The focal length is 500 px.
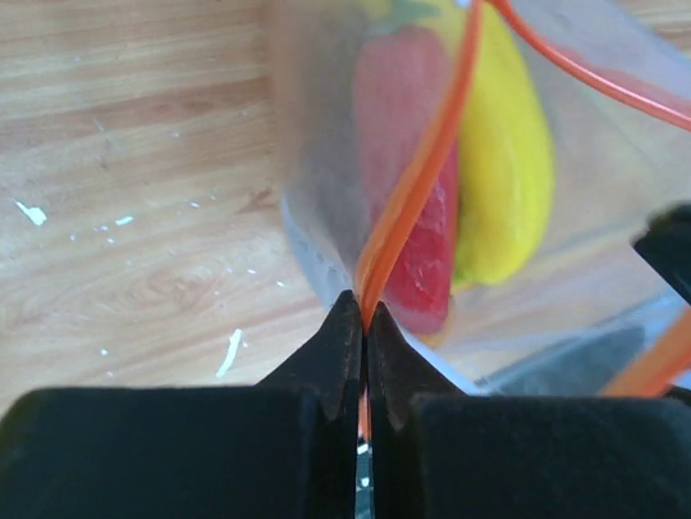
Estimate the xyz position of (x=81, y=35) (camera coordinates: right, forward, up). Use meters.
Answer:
(-0.128, 0.241, 0.108)

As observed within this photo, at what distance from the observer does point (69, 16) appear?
23.7 cm

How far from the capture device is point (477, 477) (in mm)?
31

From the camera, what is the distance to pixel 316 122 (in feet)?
0.96

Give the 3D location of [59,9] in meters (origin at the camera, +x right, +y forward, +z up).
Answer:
(-0.135, 0.235, 0.117)

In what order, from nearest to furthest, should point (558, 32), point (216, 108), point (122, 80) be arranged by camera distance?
point (122, 80) < point (216, 108) < point (558, 32)

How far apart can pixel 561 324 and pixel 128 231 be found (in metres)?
0.38

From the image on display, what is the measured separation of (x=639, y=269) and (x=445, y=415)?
539 mm

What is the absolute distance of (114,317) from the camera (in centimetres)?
28.9

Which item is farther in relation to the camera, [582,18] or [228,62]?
[582,18]

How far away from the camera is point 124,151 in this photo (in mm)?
265

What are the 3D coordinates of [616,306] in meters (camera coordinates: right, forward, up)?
(0.272, 0.489, -0.048)

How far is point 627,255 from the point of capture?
18.62 inches

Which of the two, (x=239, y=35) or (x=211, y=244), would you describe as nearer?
(x=239, y=35)

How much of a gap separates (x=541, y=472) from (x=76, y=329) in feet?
0.99

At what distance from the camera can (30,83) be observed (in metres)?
0.24

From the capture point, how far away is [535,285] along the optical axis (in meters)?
0.43

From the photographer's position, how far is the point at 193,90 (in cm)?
27.0

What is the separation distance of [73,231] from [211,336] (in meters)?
0.10

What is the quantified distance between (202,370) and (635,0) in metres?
0.43

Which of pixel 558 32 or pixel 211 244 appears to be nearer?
pixel 211 244

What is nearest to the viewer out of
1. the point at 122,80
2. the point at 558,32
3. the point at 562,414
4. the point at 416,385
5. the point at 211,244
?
the point at 562,414

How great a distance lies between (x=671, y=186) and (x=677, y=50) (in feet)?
0.41
